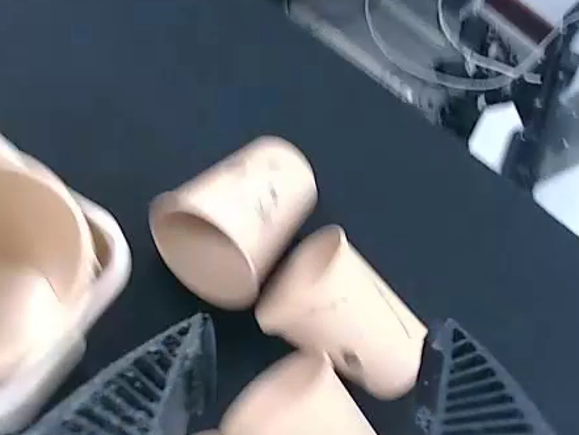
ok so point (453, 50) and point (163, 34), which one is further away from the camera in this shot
Point (453, 50) is further.

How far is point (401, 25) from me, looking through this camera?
I'd say 1489 millimetres.

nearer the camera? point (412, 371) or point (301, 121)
Point (412, 371) is the nearer one.

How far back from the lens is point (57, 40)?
Estimated at 397 millimetres.

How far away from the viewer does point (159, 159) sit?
The depth is 390 millimetres.

